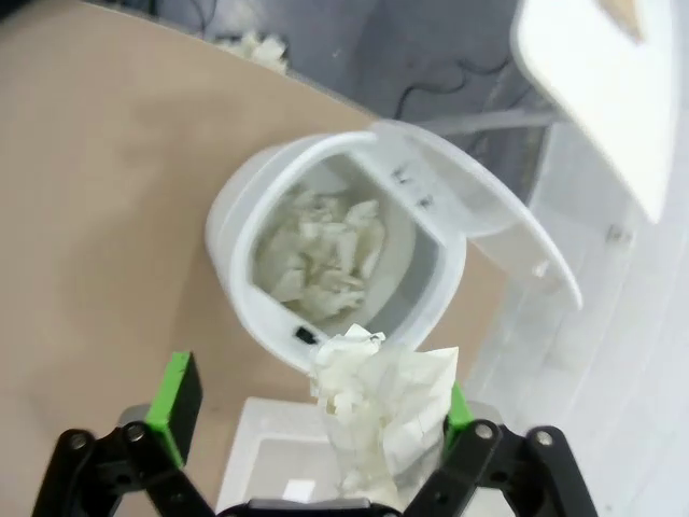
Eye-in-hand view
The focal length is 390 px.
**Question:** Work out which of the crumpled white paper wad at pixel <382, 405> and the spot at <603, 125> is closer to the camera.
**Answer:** Between the crumpled white paper wad at pixel <382, 405> and the spot at <603, 125>, the one more in the foreground is the crumpled white paper wad at pixel <382, 405>.

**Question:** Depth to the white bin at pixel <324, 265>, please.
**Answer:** The camera is separated from the white bin at pixel <324, 265> by 0.299 metres.

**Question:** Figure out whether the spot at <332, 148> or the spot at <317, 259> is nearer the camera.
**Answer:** Comparing the spot at <317, 259> with the spot at <332, 148>, the nearer to the camera is the spot at <332, 148>.

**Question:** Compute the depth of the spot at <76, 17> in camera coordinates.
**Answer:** The camera is separated from the spot at <76, 17> by 0.206 metres.

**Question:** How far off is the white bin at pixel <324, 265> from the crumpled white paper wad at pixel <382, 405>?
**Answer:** The direct distance between the crumpled white paper wad at pixel <382, 405> and the white bin at pixel <324, 265> works out to 0.196 metres.

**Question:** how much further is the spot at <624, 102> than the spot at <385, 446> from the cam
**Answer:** The front-to-back separation from the spot at <385, 446> back to the spot at <624, 102> is 0.422 metres.

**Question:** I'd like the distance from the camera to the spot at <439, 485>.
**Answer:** From the lens, the spot at <439, 485> is about 0.075 metres away.

